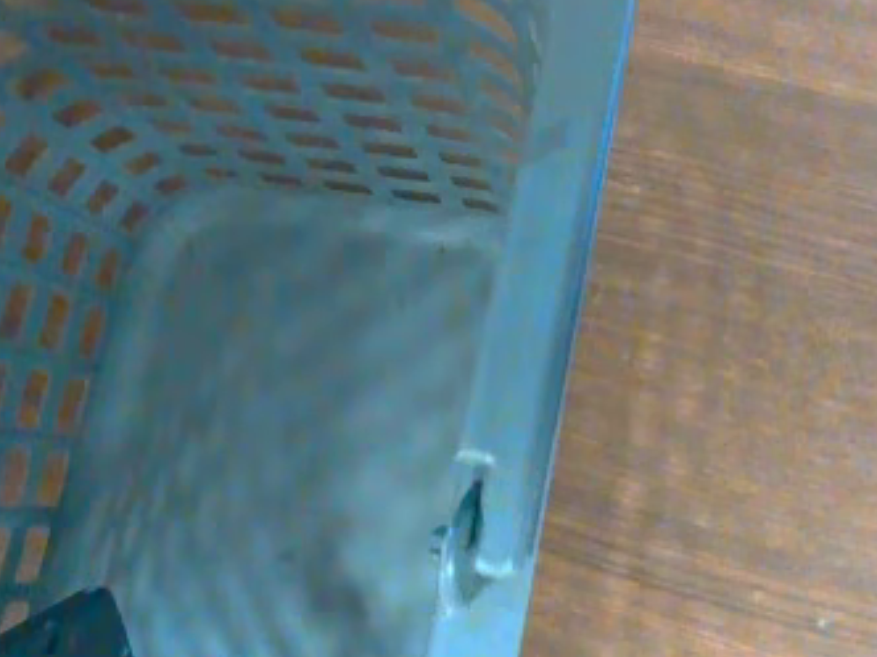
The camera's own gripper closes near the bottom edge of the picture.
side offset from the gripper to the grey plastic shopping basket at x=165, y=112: 167 millimeters to the left
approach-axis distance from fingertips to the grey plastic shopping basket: 296 millimeters
